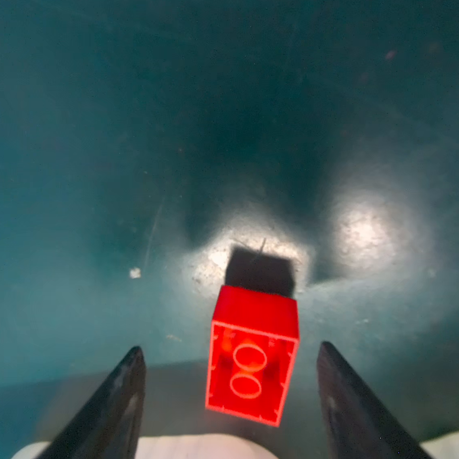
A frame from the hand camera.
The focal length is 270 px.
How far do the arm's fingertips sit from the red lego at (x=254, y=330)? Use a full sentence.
The distance from the fingertips to the red lego at (x=254, y=330) is 15 mm.
